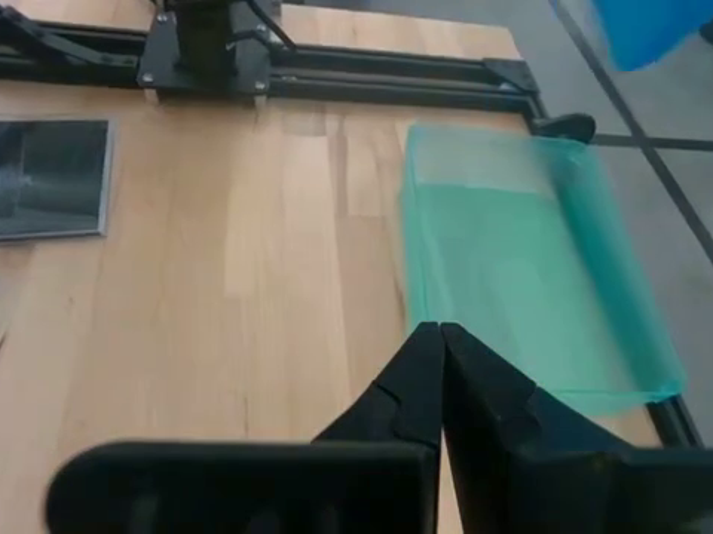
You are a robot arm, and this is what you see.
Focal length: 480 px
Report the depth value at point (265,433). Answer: ~0.331 m.
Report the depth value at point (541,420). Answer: ~0.060 m.
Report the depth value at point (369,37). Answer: ~0.616 m.
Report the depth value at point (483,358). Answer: ~0.081 m.
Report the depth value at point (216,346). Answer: ~0.362 m.
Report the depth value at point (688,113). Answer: ~2.251 m.
